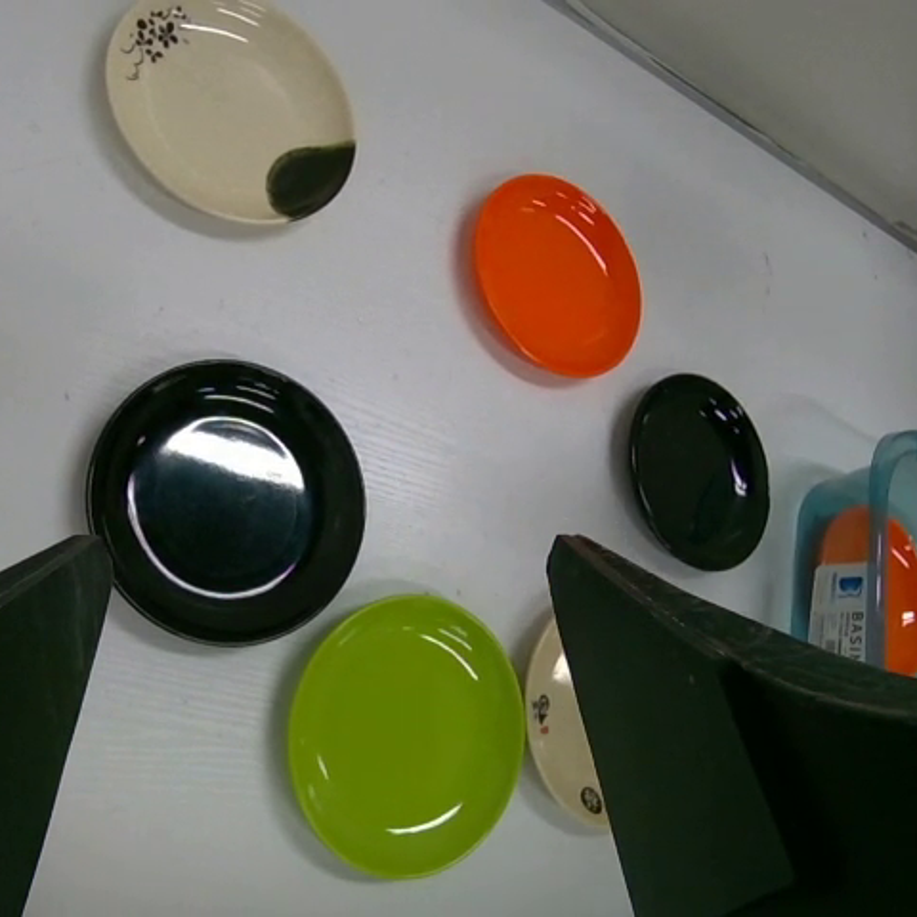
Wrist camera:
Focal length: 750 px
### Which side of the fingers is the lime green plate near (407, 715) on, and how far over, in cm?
Close to 3.6 cm right.

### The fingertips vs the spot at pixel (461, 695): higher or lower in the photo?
In the photo, the fingertips appear higher than the spot at pixel (461, 695).

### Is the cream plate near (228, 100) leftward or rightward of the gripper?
Left!

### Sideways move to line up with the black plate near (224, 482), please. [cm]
6.3 cm left to line up with the black plate near (224, 482).

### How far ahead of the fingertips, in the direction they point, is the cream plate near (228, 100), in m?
0.365 m in the pointing direction.

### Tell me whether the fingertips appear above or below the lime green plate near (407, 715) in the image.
In the image, the fingertips are above the lime green plate near (407, 715).

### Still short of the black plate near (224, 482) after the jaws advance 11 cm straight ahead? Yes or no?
Yes

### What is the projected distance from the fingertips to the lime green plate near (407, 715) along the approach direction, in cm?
7.6 cm more.

